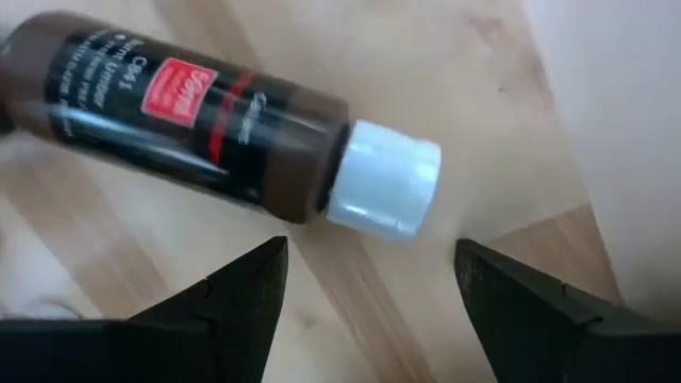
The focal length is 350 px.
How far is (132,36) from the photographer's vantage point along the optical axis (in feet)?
0.285

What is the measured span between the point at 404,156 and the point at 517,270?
0.037 meters

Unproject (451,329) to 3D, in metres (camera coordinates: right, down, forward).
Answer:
(0.037, 0.046, 0.119)

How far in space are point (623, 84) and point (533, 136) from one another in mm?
24

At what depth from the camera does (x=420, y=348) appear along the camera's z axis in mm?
123

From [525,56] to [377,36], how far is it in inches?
1.51

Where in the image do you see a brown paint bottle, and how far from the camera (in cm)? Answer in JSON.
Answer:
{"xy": [193, 106], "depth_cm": 7.9}

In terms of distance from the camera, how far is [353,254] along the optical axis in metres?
0.114

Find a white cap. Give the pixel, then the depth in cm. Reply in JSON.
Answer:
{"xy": [382, 181], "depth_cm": 8.3}

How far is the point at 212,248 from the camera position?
0.120m

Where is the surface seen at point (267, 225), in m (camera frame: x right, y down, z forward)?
(-0.025, 0.010, 0.114)

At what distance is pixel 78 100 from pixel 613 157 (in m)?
0.137

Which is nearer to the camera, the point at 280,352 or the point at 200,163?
the point at 200,163

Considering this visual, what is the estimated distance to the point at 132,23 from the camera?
9.8cm

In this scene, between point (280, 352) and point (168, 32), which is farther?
point (280, 352)

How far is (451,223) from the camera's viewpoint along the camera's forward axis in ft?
0.349

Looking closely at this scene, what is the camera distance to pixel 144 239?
12.2cm

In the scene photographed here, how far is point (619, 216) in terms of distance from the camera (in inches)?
3.92
